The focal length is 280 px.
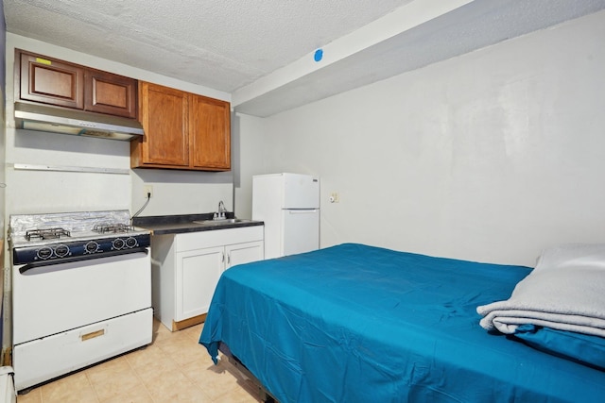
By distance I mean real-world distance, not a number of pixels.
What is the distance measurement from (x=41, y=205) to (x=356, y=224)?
2860mm

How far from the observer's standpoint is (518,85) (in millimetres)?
2025

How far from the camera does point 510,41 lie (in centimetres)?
205

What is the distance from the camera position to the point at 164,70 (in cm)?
296

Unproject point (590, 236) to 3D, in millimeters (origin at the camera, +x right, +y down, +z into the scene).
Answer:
(1814, 220, 1789)

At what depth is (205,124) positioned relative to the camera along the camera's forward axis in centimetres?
315

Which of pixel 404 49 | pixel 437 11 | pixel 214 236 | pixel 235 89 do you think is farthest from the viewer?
pixel 235 89

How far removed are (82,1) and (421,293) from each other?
2.76 m

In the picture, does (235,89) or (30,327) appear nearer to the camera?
(30,327)

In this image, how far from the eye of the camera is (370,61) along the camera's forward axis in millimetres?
2443

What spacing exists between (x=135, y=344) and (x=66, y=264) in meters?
0.81

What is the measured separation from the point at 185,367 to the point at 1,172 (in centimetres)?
188

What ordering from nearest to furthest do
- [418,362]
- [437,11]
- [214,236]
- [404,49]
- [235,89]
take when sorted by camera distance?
[418,362]
[437,11]
[404,49]
[214,236]
[235,89]

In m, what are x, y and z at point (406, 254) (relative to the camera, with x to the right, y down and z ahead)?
(0.88, 0.45, 2.42)

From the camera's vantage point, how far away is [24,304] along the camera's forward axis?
180 centimetres

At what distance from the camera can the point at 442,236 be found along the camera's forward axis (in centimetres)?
242

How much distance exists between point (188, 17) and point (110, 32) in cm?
72

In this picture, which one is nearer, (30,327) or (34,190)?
(30,327)

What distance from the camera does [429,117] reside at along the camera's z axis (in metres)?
2.49

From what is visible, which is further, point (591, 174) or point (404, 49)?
point (404, 49)

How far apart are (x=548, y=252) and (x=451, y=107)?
1340 millimetres

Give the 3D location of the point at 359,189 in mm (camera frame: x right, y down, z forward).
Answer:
(611, -131, 3033)

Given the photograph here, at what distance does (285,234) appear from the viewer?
311cm
